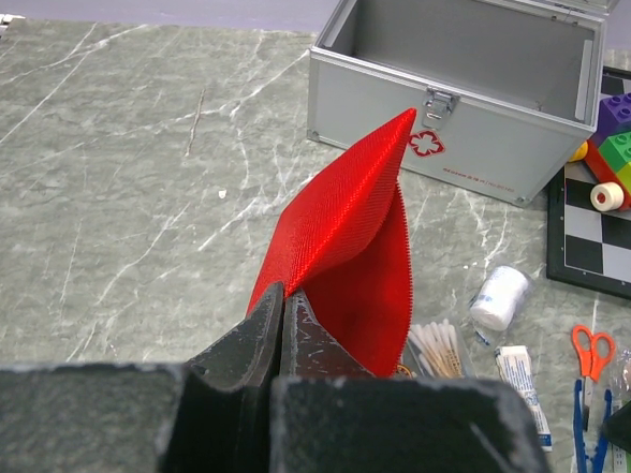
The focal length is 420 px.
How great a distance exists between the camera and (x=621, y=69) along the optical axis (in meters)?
0.533

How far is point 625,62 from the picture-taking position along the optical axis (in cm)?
57.3

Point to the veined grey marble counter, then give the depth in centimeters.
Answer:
(125,178), 44.4 centimeters

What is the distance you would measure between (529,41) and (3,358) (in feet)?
1.964

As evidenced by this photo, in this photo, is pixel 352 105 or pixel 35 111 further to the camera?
pixel 35 111

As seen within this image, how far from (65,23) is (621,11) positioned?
72.6 cm

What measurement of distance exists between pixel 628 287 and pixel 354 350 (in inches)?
13.34

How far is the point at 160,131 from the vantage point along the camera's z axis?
0.477 metres

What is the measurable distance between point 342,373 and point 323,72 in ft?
1.198

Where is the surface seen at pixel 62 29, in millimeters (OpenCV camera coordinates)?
(-339, -278, 555)

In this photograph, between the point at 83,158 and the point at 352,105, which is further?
the point at 83,158

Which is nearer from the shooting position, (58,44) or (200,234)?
(200,234)

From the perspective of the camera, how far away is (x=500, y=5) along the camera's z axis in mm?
439

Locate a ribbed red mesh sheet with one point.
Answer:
(355,232)

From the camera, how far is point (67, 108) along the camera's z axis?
48.8 centimetres

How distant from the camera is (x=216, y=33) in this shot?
0.564m

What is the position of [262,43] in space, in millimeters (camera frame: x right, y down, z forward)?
(-71, -255, 557)

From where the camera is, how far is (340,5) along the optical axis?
0.415m

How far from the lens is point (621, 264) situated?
400 millimetres
